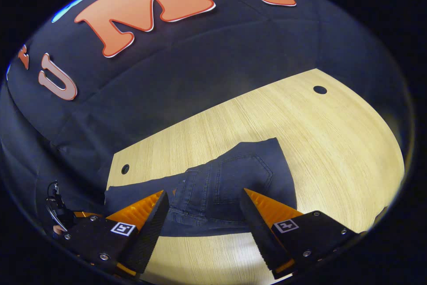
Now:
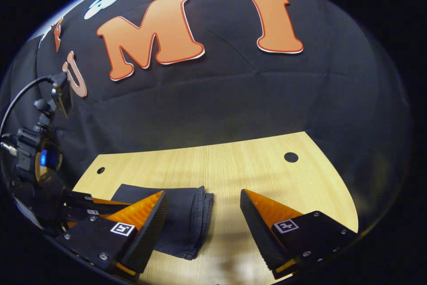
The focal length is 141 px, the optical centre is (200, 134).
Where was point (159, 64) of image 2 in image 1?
[166, 23]
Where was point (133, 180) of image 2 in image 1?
[172, 162]
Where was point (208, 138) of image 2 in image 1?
[235, 93]
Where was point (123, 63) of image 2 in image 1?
[118, 35]
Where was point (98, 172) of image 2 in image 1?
[122, 172]
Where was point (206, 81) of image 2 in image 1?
[223, 32]
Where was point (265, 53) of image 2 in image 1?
[269, 5]
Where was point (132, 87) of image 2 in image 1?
[137, 57]
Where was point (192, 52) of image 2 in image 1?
[202, 6]
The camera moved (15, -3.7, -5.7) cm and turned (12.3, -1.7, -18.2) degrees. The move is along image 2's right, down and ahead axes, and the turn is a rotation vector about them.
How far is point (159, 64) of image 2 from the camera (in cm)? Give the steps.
Match in image 1: (166, 23)
Lens distortion: too large to triangulate
Depth by eye ≈ 39.7 cm
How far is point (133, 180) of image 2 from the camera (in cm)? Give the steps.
Match in image 1: (172, 162)
Lens distortion: too large to triangulate
Depth by eye ≈ 52.6 cm
